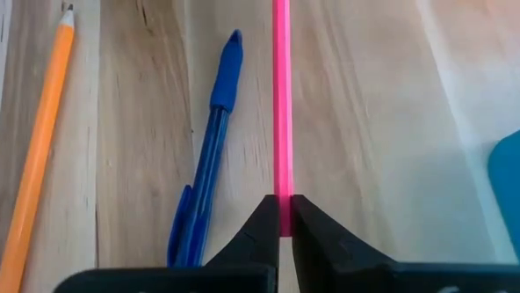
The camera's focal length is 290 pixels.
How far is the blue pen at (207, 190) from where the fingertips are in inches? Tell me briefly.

About 1.4 in from the blue pen at (207, 190).

